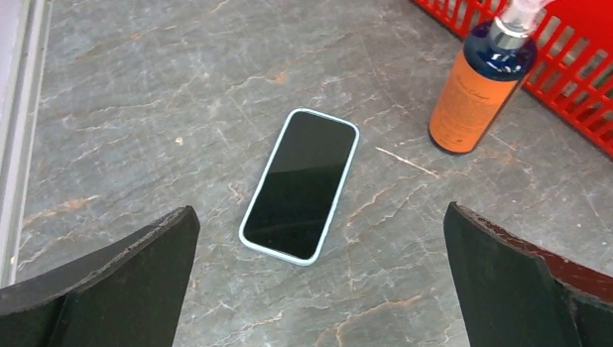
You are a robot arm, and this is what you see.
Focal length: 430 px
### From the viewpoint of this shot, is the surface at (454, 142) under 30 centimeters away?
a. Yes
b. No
b.

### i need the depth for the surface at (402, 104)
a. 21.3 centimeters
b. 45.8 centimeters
b.

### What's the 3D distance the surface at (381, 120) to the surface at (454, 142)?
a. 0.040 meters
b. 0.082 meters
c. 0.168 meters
b.

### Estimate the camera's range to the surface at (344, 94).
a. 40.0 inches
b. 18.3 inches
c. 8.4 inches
b.

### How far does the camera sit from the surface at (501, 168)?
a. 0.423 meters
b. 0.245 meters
a.

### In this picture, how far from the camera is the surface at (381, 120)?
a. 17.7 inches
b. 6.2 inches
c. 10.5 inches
a.

